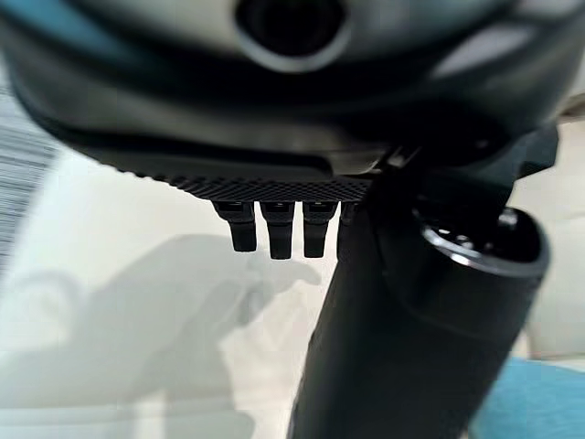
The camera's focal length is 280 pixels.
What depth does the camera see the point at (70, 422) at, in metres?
Roughly 0.156 metres.
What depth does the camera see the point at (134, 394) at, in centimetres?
Roughly 17.1 centimetres.
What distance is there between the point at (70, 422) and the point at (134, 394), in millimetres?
Roughly 34 millimetres.
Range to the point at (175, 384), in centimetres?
Roughly 17.8 centimetres.
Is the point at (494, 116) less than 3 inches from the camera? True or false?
True.
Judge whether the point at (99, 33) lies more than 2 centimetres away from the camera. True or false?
True.
